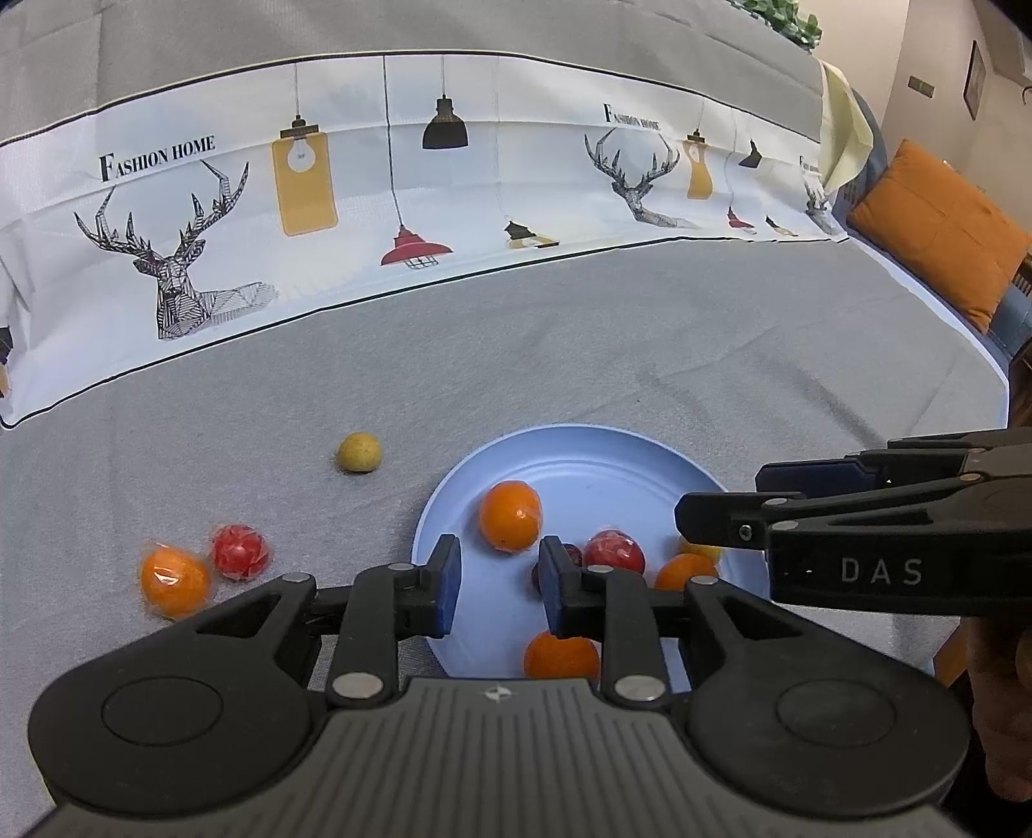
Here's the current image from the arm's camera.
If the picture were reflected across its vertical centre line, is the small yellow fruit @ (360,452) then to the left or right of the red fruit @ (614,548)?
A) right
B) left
A) right
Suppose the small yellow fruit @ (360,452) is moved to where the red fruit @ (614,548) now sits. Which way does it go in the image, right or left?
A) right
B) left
A) right
